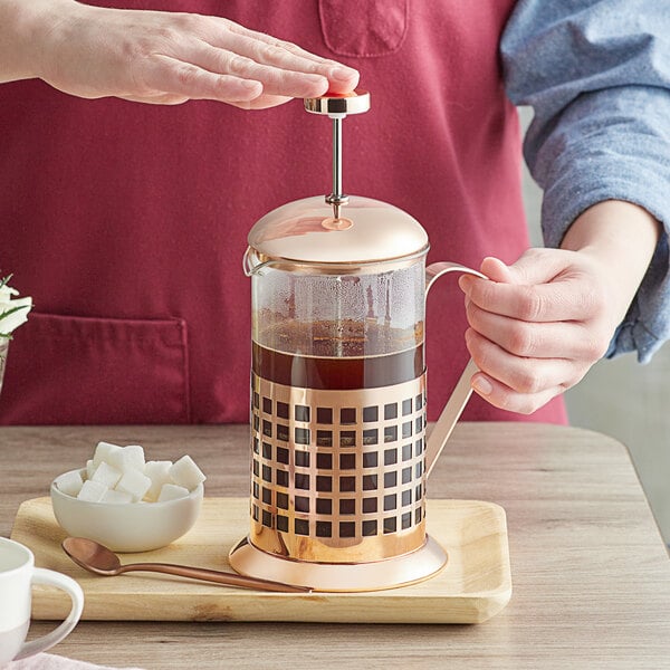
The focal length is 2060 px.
Taking its longest dimension, the sugar cube located at (156, 477) measures about 2.3 cm.
Judging by eye, the french press located at (341, 389) is 112.7 cm from the camera.
Judging by eye, the copper lid located at (340, 233) is 111.0 cm from the camera.
The sugar cube located at (156, 477) is approximately 1.6 cm in width.
A gripper closing on the plunger rod located at (336, 169) needs an opening of about 0.4 cm.
The estimated length of the french press located at (341, 389) is 27.3 cm.
